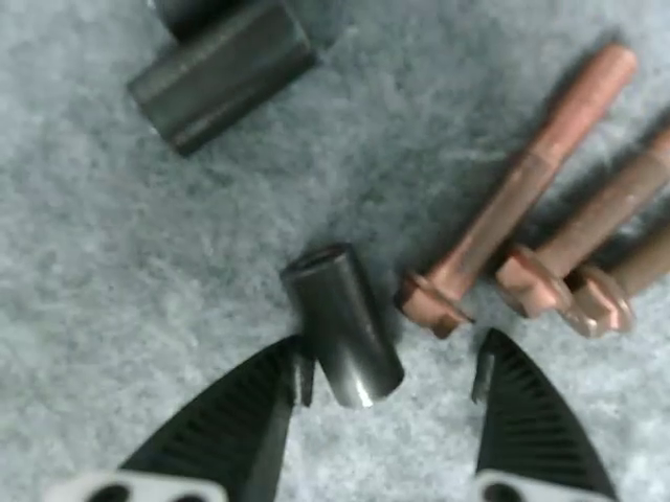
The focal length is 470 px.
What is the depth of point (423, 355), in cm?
11.7
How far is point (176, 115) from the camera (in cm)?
9.1
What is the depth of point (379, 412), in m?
0.119
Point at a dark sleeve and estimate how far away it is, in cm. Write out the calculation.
Position in the image: (343, 336)
Edges: (313, 252), (372, 405)
Span in pixels = sqrt((372 - 313)^2 + (405 - 252)^2) = 164 px
Physical span: about 3.7 cm
Depth = focal length * physical span / span in pixels = 470 * 3.7 / 164 = 10.6 cm
